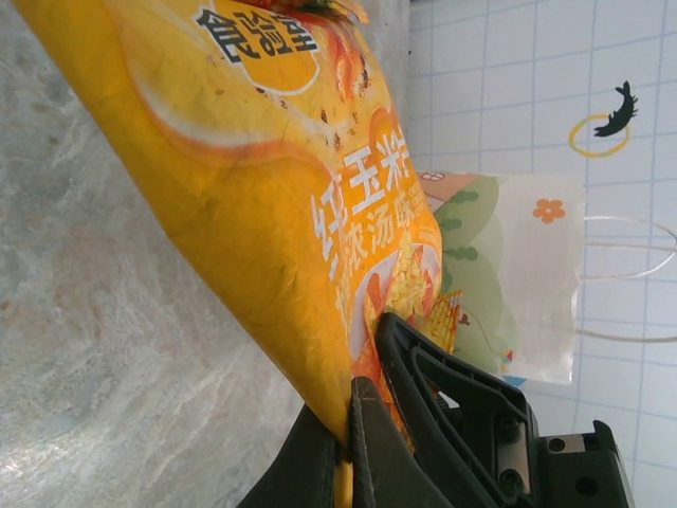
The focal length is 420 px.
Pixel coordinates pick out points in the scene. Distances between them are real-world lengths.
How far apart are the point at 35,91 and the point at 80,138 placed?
3.1 centimetres

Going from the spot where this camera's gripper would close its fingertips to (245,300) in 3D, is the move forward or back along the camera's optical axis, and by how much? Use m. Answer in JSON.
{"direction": "back", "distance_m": 0.017}

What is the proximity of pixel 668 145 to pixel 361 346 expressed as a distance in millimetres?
708

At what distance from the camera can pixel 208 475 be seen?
0.347m

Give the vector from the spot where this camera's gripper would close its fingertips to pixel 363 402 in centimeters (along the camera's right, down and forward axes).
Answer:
(0.4, -0.4, -1.3)

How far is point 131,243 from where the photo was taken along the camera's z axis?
277 millimetres

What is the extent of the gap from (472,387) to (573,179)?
11.14 inches

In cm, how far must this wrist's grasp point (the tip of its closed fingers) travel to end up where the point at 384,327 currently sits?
3.7

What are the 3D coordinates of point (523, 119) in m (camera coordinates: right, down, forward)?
(0.314, -0.231, 0.695)

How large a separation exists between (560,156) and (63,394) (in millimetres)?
721

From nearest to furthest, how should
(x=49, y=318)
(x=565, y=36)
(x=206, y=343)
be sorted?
(x=49, y=318) < (x=206, y=343) < (x=565, y=36)

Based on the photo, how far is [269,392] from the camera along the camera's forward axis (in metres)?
0.415

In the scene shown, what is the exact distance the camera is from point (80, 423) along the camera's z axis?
25.2cm

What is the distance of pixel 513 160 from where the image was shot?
70.6cm

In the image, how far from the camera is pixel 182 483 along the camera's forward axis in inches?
12.72

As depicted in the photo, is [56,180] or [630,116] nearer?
[56,180]

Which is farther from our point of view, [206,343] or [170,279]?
[206,343]

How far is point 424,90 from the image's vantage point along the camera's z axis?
773 mm

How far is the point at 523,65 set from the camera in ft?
2.267

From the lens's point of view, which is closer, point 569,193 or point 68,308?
point 68,308

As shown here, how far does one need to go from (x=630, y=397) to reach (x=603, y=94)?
1.555ft

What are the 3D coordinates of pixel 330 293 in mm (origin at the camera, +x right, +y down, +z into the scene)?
(-1, 8, 89)

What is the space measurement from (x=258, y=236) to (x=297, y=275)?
11 millimetres

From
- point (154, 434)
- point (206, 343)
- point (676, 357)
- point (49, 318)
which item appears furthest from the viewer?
point (676, 357)

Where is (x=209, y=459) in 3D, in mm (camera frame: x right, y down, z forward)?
(-108, 172, 348)

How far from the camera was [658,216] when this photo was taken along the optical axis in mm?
614

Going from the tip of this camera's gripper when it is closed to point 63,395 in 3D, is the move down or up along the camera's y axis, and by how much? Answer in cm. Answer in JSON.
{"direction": "down", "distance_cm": 4.9}
